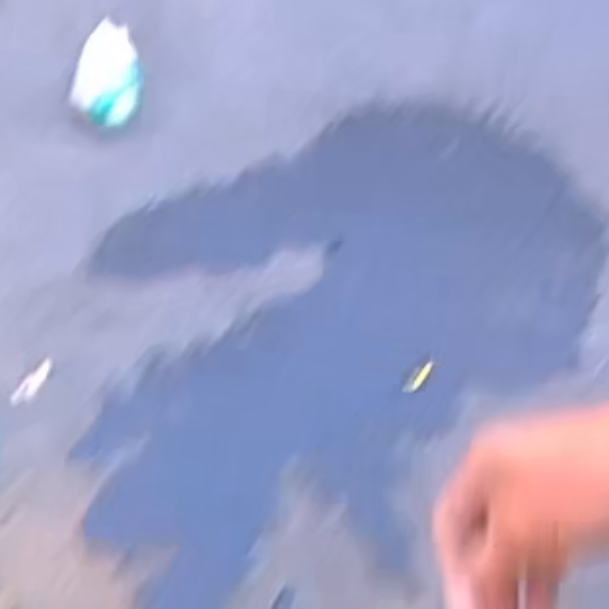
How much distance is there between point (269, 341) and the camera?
127.2 centimetres

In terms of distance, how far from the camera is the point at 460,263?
1407mm

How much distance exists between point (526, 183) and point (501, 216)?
8.6 cm

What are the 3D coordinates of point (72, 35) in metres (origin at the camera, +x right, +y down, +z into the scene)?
(-0.400, -0.464, 1.869)

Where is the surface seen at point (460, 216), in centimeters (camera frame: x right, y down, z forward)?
(20.3, -11.5, 145.8)

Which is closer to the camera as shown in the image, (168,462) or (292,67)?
(168,462)

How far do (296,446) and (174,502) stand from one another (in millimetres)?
153

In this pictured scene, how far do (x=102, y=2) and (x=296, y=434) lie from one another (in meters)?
0.950

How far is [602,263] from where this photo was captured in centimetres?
143.9

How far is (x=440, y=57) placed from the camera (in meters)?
2.081

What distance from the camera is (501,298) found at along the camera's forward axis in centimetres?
138.7

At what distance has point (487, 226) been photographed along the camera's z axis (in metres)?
1.458

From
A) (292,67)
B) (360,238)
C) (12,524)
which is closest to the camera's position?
(12,524)

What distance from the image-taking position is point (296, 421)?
125.8 cm

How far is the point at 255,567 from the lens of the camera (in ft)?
3.916

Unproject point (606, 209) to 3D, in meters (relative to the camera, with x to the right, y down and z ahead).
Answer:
(0.404, -0.129, 1.510)

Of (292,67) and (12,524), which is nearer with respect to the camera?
(12,524)

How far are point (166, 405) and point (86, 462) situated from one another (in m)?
0.111

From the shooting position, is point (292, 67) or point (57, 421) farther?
point (292, 67)

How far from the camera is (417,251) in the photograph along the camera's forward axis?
1.408m

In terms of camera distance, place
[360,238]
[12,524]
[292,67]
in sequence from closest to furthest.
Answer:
[12,524], [360,238], [292,67]

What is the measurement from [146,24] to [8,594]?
1096 millimetres

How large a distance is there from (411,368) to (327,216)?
0.243 meters
